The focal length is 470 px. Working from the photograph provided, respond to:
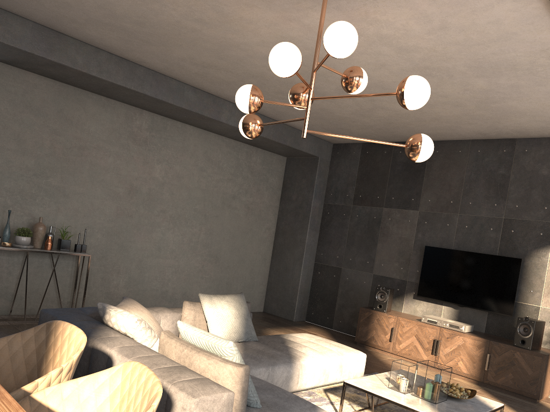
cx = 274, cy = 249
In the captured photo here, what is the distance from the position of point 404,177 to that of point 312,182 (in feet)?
5.05

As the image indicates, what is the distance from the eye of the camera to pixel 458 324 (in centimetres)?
584

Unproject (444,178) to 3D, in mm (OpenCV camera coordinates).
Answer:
(2359, -991, 6604)

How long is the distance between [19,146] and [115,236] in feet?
5.13

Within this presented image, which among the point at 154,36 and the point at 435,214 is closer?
the point at 154,36

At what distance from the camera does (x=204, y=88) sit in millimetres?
5911

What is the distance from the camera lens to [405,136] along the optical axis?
678 cm

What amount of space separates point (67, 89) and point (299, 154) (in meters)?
3.66

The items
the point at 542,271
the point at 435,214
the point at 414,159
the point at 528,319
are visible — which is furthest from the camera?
the point at 435,214

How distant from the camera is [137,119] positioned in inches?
245

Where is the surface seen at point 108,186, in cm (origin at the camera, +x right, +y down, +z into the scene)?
(-213, -81, 607)

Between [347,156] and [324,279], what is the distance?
2.06 metres

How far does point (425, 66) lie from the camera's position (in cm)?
419

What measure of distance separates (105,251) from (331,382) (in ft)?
11.3

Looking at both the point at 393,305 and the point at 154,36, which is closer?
the point at 154,36

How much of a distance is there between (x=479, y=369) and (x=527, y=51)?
3.55 m

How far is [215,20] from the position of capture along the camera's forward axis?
3.90 meters

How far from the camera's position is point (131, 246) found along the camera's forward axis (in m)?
6.41

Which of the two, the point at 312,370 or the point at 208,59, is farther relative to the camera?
the point at 208,59

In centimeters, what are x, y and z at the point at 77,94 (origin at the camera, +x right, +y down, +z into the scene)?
(-235, -185, 564)

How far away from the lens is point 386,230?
717 centimetres

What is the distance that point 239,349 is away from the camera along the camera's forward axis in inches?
159

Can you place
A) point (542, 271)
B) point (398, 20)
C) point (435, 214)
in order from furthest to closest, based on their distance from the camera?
point (435, 214) > point (542, 271) > point (398, 20)
